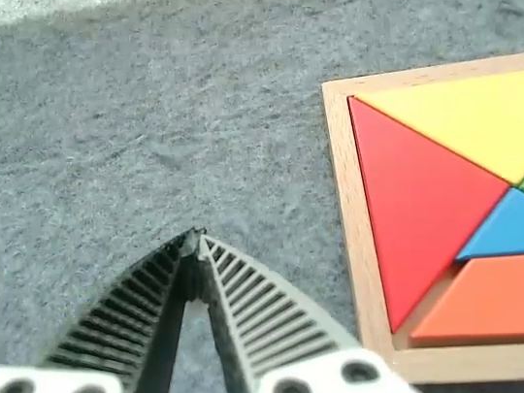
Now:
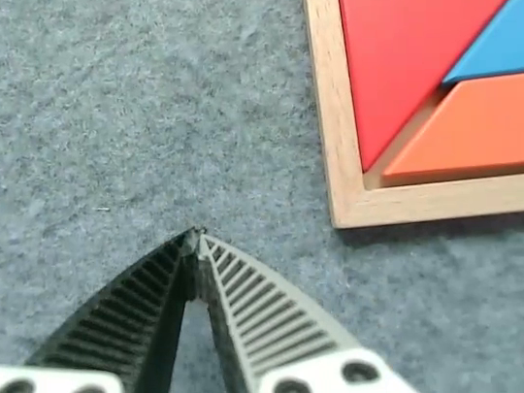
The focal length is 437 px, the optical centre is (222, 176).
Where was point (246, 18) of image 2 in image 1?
[289, 197]
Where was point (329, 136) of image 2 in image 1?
[361, 299]
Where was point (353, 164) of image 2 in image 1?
[383, 326]
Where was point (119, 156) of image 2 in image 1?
hidden
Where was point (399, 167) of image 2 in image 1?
[424, 330]
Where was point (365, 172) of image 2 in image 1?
[394, 333]
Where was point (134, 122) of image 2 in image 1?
hidden
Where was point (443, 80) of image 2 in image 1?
[457, 257]
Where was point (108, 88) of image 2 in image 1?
hidden
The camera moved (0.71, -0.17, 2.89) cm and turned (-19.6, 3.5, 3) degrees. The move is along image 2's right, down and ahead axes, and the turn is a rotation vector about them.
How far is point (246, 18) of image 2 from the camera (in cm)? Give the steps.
Same point in image 1: (289, 197)
Lens distortion: small
With the camera's turn undone = (289, 197) rotated by (19.6, -3.5, -3) degrees = (261, 41)
Shift in y = 41 - 18 = 23 px
Pixels from centre = 41 - 176 = -135 px
Depth = (focal length × move down - pixels from centre × move ahead) / shift = (437 × (-0.17) - (-135) × 2.89) / 23 = (-74.29 - (-390.15)) / 23 = 315.86 / 23 = 13.7 cm
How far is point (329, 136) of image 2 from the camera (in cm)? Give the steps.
Same point in image 1: (361, 299)
Lens distortion: small
With the camera's turn undone = (361, 299) rotated by (19.6, -3.5, -3) degrees = (330, 139)
Shift in y = 139 - 136 = 3 px, too small to triangulate
Estimated depth ≈ 12.7 cm
